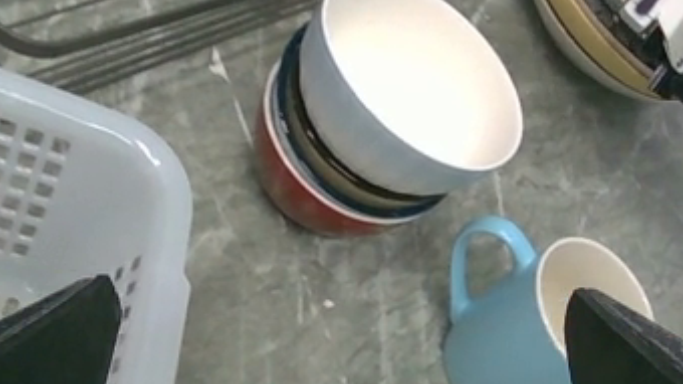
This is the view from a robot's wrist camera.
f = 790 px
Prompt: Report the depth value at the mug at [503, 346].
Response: Roughly 42.0 centimeters

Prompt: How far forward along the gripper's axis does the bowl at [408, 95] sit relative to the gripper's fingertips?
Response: Roughly 22.5 centimeters

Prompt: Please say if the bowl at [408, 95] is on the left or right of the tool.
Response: Right

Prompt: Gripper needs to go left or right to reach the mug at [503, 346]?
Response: Right

